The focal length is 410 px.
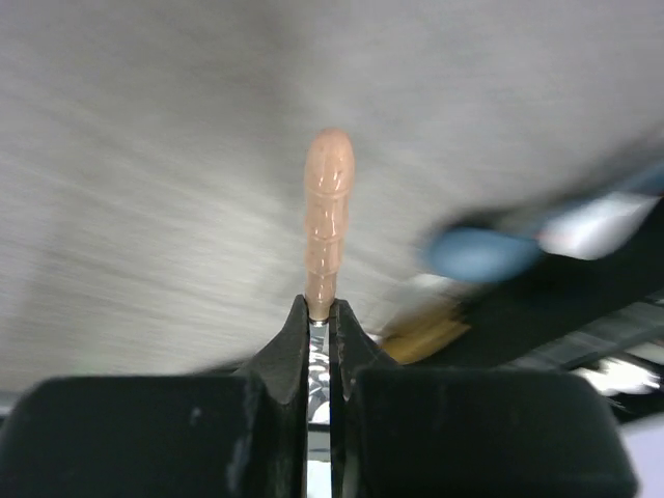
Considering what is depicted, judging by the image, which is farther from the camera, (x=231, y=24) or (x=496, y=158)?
(x=496, y=158)

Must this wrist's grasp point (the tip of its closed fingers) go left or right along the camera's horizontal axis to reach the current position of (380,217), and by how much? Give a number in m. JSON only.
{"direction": "right", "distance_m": 0.023}

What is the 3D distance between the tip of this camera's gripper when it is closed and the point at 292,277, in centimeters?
5.2

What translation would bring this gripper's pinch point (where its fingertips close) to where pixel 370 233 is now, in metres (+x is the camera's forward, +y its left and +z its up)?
(0.030, -0.020, 0.026)

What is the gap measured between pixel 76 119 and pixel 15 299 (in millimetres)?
113

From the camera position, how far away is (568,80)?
12.9cm

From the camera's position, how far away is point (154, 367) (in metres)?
0.261

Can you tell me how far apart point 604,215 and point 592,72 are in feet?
0.233

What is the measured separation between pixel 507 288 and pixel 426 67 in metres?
0.149

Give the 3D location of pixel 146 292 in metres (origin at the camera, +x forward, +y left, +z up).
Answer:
(0.192, 0.088, -0.019)

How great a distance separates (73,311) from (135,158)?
0.109 metres

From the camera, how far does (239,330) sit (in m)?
0.235

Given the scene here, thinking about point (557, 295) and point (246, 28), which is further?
point (557, 295)

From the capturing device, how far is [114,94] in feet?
0.371

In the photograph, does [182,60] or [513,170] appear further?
[513,170]

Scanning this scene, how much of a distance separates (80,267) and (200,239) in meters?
0.054

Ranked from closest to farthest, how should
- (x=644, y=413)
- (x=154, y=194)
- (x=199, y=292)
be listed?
(x=154, y=194)
(x=199, y=292)
(x=644, y=413)

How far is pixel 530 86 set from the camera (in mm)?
129

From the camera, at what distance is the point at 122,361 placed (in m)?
0.248

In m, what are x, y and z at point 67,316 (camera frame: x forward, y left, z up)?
(0.201, 0.132, -0.033)

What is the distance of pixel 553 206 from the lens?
18.1 centimetres

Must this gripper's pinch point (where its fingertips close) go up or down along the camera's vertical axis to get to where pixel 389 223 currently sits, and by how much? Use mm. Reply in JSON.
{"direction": "up", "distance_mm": 30}

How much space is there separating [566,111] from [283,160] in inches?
3.90

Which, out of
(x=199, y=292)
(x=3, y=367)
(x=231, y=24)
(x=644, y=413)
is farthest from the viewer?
(x=644, y=413)

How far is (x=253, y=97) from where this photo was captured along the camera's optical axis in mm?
120

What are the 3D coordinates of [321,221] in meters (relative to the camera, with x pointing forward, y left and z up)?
(0.108, 0.003, 0.008)

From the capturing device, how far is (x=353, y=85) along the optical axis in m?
0.121
